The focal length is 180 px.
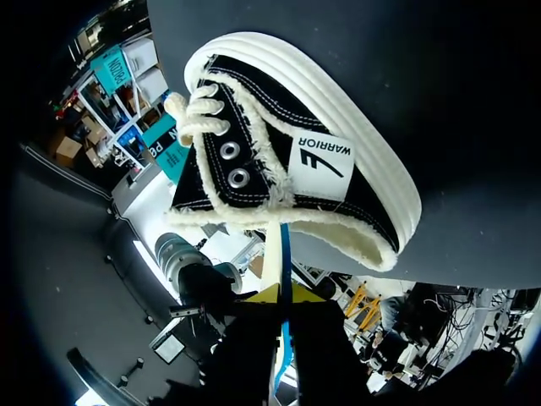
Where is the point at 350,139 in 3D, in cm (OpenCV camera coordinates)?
(3.8, -4.2, 8.7)

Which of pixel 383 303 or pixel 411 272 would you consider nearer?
pixel 411 272

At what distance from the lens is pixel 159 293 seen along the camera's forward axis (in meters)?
2.24

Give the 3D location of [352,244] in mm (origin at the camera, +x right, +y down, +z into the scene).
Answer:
(60, 25, 142)

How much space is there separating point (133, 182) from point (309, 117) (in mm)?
3605

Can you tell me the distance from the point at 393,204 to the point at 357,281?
3.04 metres

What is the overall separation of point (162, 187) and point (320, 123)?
3349 millimetres

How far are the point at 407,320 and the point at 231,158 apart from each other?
4.558ft

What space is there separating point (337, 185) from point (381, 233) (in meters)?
0.04

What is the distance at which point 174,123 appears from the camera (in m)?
0.41

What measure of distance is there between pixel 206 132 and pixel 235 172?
3.5 cm

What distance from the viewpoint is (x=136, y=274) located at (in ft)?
7.12

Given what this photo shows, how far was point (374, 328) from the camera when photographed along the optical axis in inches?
81.95

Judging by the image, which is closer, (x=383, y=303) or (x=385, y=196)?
(x=385, y=196)

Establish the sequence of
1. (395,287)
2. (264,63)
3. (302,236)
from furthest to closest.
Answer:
1. (395,287)
2. (302,236)
3. (264,63)

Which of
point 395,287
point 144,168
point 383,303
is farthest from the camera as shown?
point 144,168

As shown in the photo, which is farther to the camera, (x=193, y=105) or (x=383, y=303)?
(x=383, y=303)

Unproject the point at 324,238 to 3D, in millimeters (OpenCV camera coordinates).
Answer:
(36, 20, 149)

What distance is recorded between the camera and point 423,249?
0.13m

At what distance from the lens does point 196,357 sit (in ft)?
6.83

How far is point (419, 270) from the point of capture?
15.0 centimetres

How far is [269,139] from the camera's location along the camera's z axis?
0.303ft

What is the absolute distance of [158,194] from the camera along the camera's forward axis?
8.481 feet
